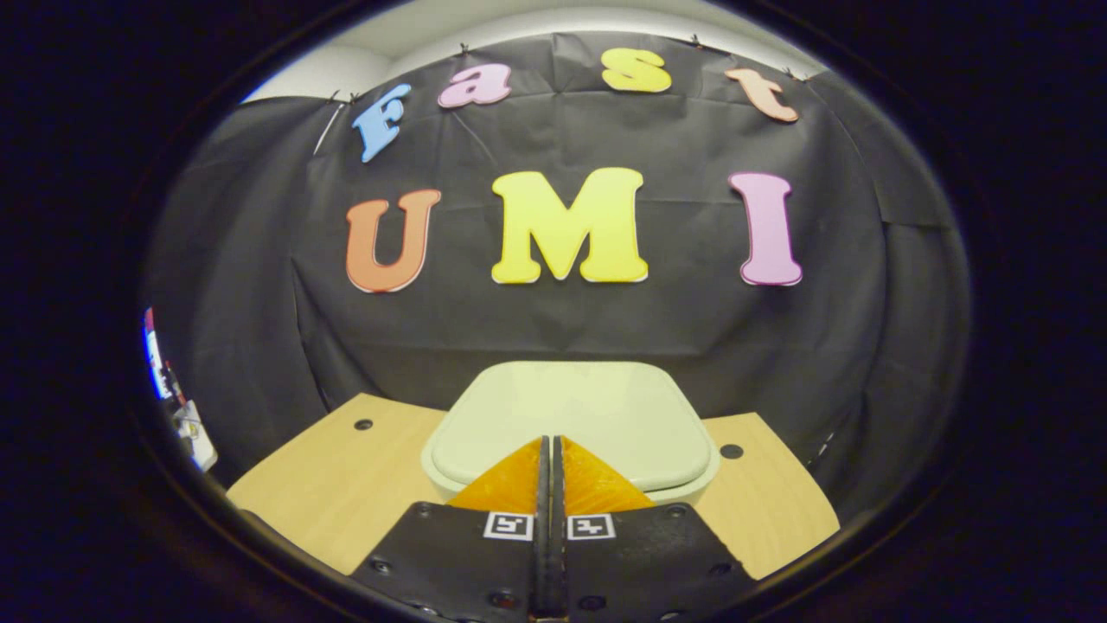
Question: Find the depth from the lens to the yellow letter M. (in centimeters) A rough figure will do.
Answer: 56

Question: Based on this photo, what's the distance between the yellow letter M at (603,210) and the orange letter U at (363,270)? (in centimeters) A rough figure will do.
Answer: 65

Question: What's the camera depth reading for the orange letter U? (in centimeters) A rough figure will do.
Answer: 61

